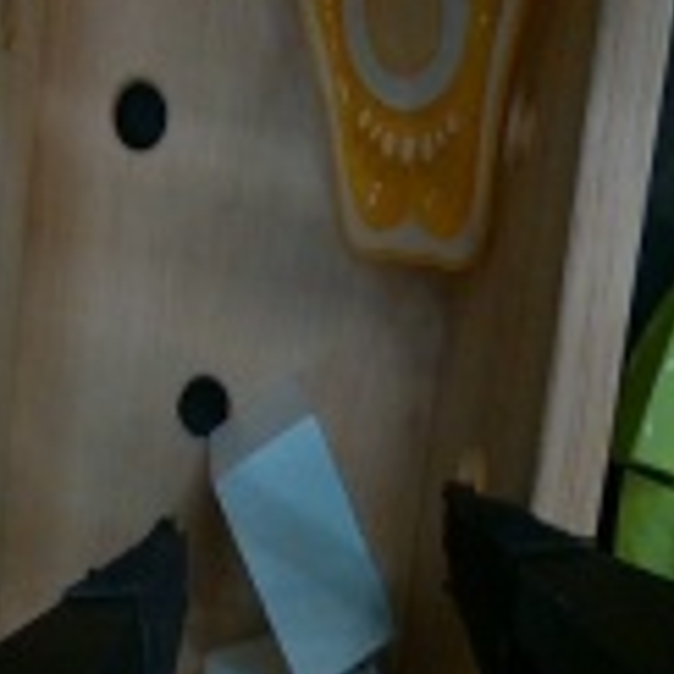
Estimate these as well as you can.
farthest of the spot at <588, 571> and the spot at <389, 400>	the spot at <389, 400>
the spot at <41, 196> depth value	185mm
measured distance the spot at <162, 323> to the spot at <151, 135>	31mm
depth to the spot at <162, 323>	191mm
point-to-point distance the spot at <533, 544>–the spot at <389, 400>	81mm
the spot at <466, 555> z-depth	137mm
